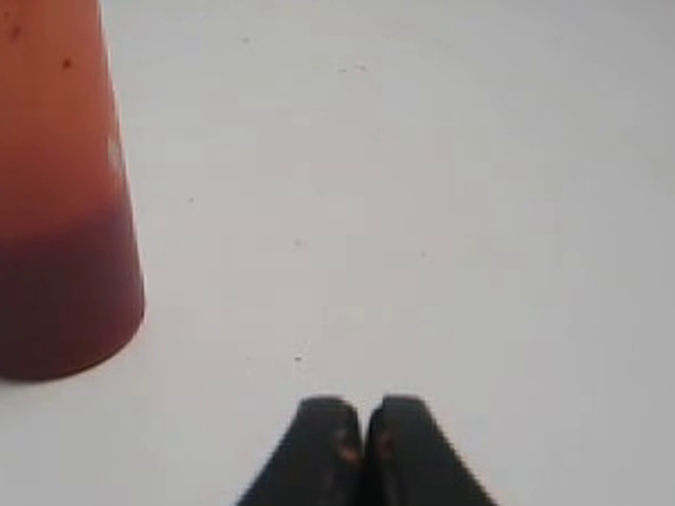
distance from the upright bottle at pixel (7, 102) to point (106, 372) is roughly 11cm
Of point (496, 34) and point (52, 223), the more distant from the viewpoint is point (496, 34).
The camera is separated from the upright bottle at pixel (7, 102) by 34cm.
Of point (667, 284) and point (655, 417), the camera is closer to point (655, 417).
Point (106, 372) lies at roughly 40cm from the camera.
